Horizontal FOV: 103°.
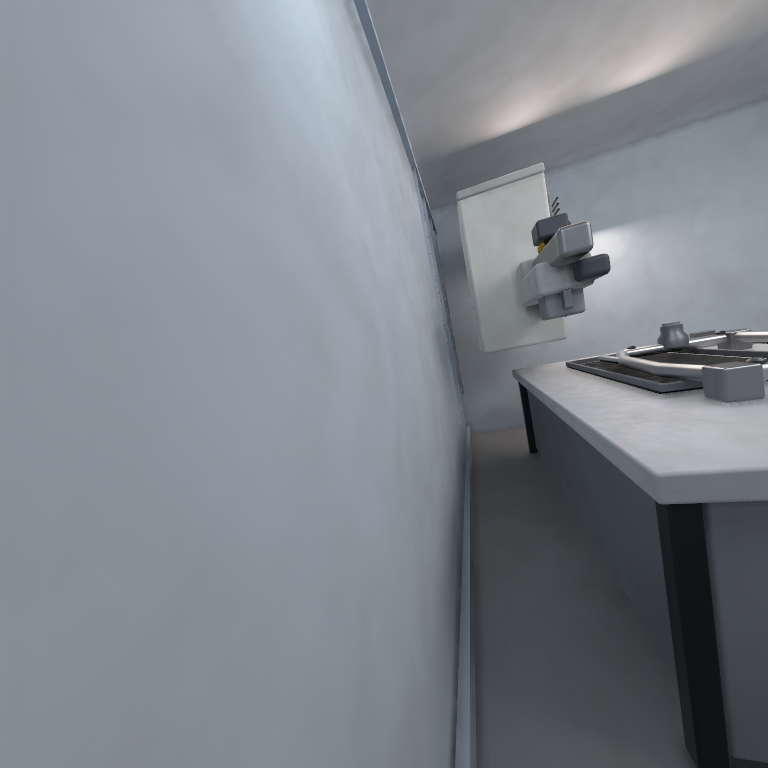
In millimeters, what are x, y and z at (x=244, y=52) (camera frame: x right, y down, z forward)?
(-204, -485, 439)

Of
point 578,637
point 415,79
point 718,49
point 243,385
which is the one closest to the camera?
point 243,385

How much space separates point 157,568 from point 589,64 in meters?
3.446

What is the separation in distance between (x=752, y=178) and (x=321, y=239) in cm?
485.8

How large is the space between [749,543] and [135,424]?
1.214 metres

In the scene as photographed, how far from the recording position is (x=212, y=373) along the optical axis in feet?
0.963

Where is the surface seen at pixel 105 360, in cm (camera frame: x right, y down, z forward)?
(-19.5, -1.6, 21.0)

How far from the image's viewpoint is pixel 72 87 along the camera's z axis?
0.218 metres

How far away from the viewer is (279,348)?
402mm

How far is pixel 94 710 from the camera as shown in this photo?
0.577 feet

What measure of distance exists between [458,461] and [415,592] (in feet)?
5.439

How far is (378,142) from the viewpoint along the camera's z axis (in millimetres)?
1342

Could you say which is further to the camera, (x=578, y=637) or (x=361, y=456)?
(x=578, y=637)

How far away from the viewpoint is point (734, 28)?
205.6cm

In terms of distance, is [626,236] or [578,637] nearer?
[578,637]

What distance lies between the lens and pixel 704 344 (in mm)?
1913

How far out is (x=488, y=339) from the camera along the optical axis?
260.7cm

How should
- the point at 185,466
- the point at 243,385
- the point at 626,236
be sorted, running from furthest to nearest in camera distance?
the point at 626,236
the point at 243,385
the point at 185,466

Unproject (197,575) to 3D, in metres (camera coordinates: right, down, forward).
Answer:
(-0.153, 0.158, 0.247)

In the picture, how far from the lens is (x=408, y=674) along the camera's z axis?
647 mm

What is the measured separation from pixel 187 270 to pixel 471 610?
1.658m

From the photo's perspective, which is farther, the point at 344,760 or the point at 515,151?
the point at 515,151

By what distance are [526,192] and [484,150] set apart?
86.3cm
